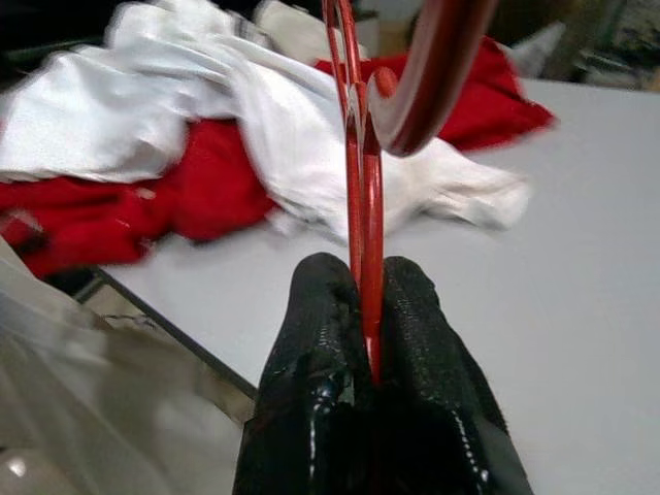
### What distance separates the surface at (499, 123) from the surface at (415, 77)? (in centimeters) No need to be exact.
48 cm

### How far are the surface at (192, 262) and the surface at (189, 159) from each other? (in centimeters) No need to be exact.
9 cm

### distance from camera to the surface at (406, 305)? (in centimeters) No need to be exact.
7 cm

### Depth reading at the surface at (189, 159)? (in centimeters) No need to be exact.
35 cm

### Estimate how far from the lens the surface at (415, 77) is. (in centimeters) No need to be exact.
5 cm

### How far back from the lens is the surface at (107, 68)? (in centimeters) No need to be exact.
41 cm

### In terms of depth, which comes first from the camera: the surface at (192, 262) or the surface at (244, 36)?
The surface at (192, 262)

